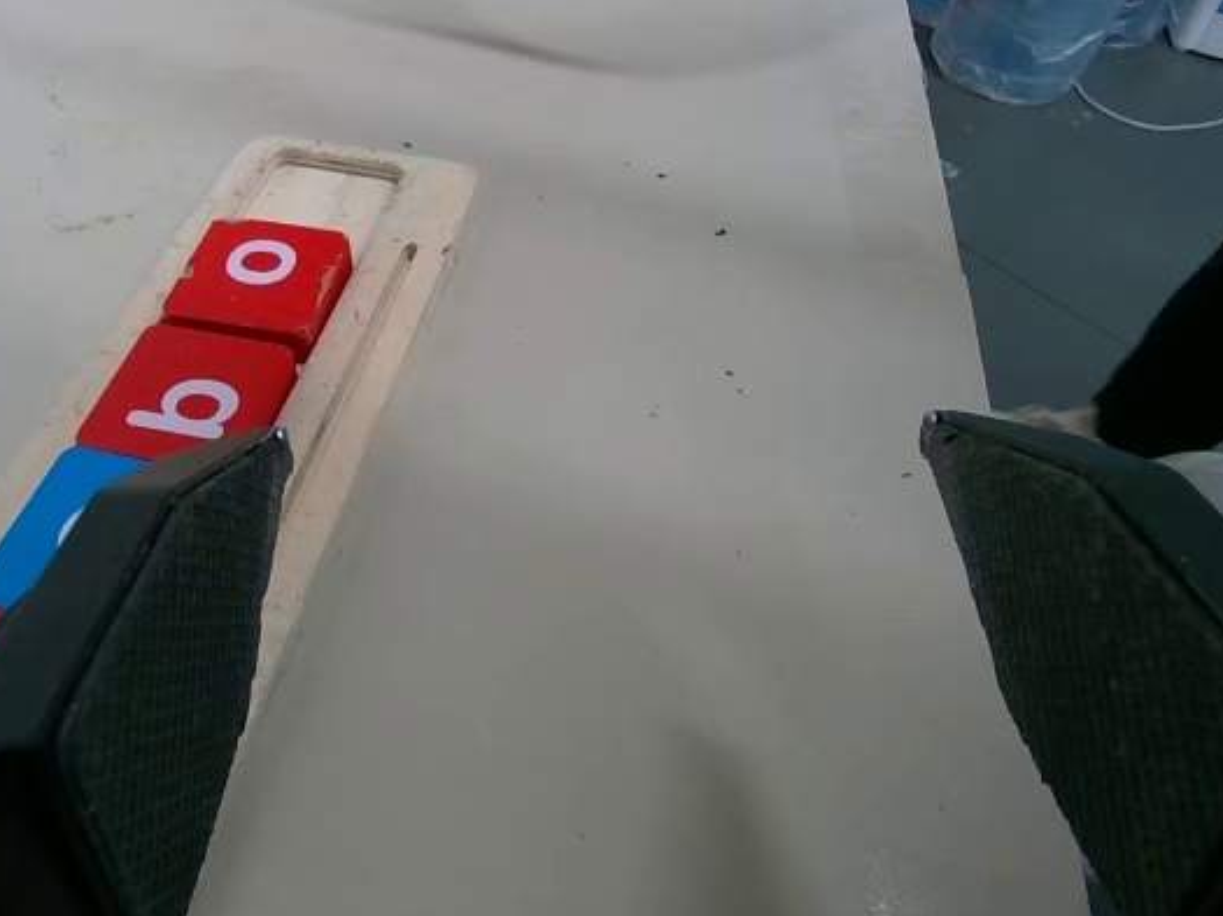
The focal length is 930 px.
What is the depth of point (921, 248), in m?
0.219
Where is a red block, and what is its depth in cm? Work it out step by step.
Location: (189, 388)
Edges: (110, 383), (278, 413)
Size in pixels = √((278 - 110)² + (413 - 383)²) = 171 px
Physical size ≈ 3.3 cm
Distance = focal length × physical size / size in pixels = 930 × 3.3 / 171 = 17.9 cm
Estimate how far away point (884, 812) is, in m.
0.134
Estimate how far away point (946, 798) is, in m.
0.136
